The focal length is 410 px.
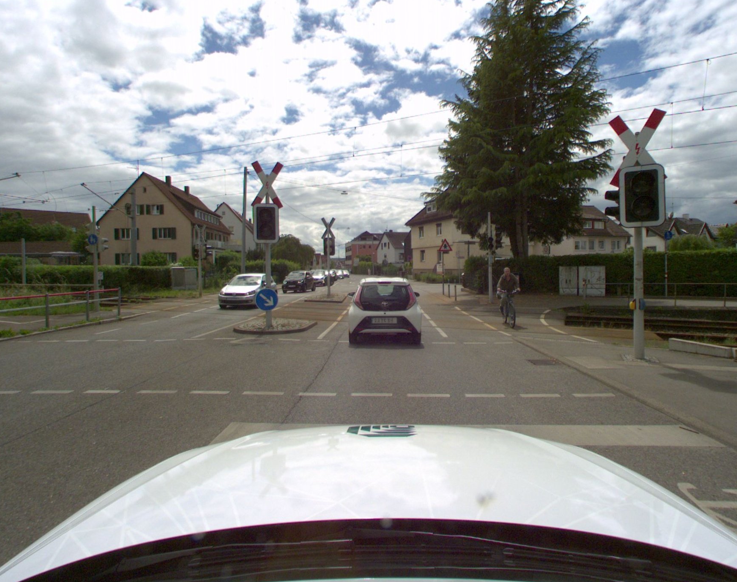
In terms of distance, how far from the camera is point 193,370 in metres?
6.59

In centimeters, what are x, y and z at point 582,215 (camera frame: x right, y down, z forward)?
(1049, -366, 1996)

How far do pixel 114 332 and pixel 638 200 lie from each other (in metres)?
12.5

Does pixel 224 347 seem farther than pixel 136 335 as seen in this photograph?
No

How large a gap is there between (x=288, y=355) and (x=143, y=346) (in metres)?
3.69

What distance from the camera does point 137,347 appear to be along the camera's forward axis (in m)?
8.69

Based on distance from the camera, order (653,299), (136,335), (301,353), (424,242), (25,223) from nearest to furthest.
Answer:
(301,353)
(136,335)
(653,299)
(424,242)
(25,223)

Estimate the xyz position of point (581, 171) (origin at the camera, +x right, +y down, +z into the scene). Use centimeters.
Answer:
(895, -498, 1698)

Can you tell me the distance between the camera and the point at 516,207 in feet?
72.7

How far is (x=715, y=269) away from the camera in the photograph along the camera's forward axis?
17375 mm

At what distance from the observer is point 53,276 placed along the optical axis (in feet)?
102

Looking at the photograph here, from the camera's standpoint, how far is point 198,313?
16.2 meters

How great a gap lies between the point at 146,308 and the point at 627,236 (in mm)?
56686

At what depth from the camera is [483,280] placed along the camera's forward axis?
21.9 metres

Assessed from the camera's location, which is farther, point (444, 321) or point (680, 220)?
point (680, 220)

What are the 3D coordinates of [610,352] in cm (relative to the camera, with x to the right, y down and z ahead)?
(445, 111, 760)

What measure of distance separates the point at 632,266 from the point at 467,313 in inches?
366

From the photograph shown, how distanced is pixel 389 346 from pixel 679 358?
5139mm

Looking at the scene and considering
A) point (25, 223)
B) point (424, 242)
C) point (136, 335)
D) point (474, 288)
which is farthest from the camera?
point (25, 223)

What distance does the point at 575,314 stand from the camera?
15.3m

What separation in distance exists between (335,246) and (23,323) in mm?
14164

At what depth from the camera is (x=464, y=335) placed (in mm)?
10325

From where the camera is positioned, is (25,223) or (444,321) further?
(25,223)
